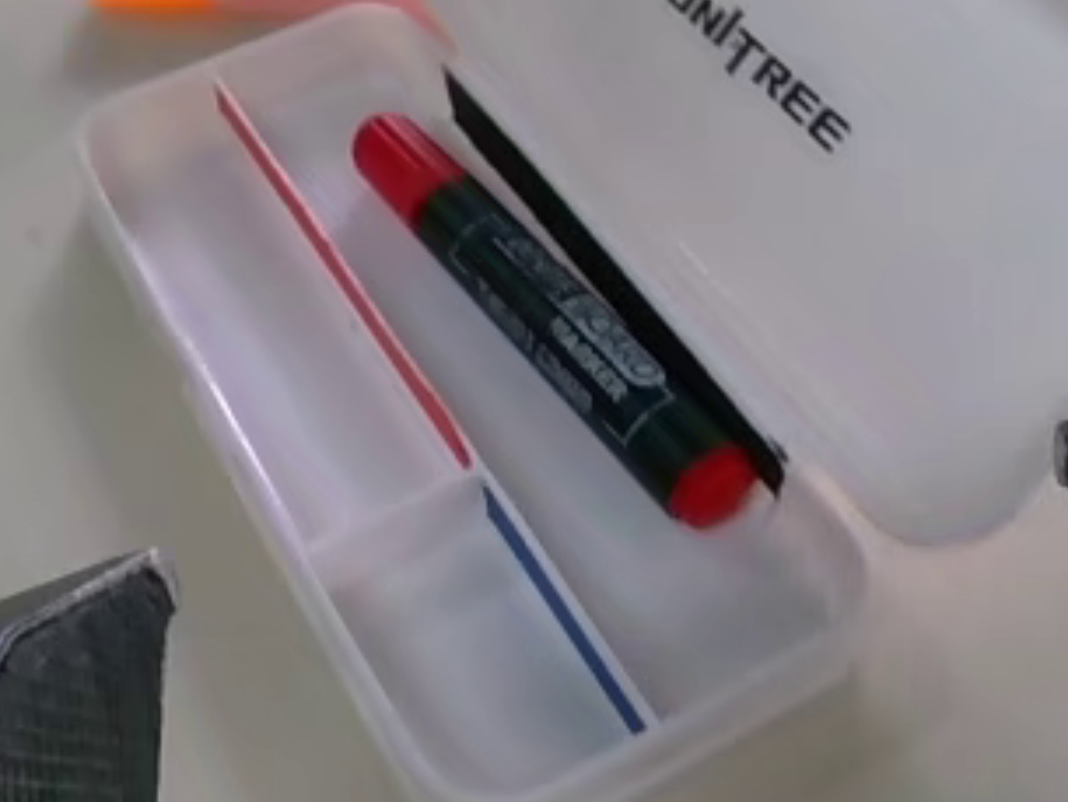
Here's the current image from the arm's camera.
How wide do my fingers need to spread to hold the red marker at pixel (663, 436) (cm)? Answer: 1.7
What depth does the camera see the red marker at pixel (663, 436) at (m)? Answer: 0.251
